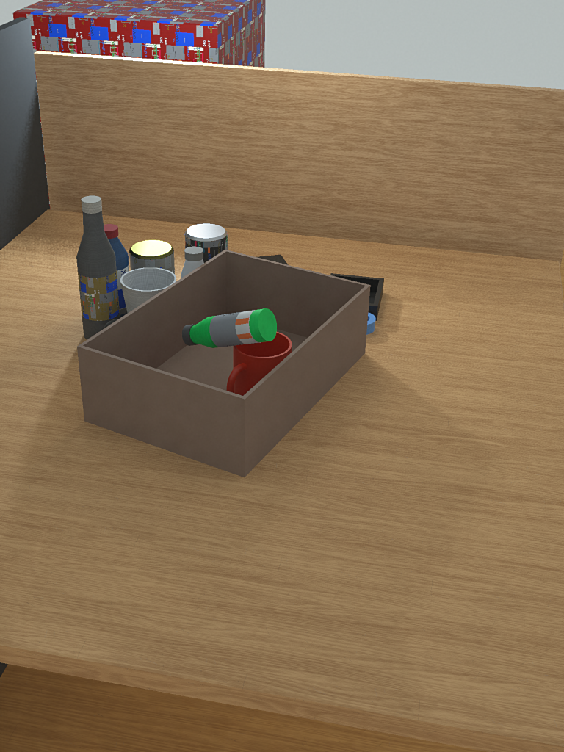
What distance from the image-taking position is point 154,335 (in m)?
1.44

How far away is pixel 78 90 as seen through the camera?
6.370ft

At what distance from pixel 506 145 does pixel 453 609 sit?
1071 millimetres

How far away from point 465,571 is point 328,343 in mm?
415

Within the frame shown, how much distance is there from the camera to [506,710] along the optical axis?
0.93 metres

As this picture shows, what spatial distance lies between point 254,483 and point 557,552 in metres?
0.38

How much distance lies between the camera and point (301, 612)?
1035 mm

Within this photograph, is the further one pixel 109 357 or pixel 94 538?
pixel 109 357

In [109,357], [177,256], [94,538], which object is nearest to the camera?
[94,538]

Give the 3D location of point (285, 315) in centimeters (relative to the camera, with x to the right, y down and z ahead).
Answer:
(0.5, -9.9, 156.5)

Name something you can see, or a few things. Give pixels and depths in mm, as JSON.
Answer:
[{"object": "bottle", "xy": [232, 329], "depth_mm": 1303}]

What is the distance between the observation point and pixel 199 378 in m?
1.44

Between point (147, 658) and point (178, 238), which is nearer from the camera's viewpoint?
point (147, 658)

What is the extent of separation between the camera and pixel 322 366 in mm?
1380

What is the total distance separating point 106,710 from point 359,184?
1212 millimetres

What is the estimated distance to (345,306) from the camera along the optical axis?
1.40 m

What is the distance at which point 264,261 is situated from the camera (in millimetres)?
1536

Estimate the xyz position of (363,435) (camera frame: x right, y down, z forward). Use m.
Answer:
(0.114, 0.082, 1.330)
